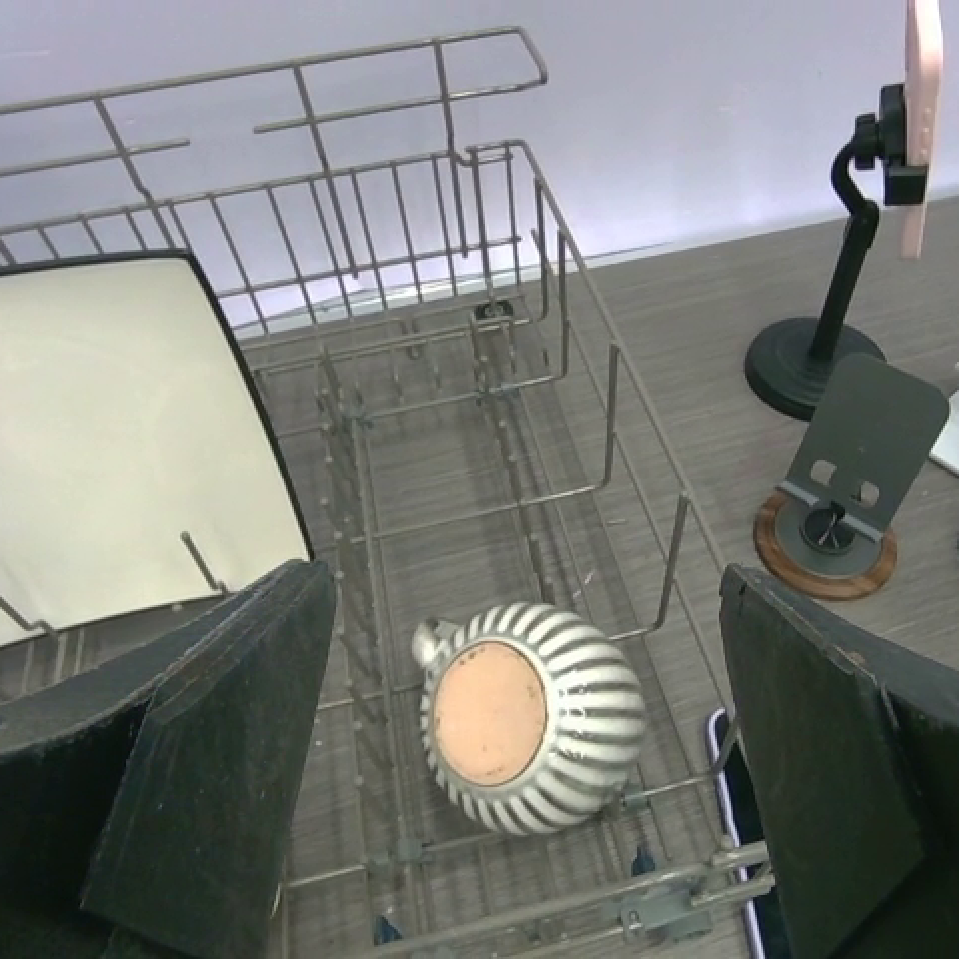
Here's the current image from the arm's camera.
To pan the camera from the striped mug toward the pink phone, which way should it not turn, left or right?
left
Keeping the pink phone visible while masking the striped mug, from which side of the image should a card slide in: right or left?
left
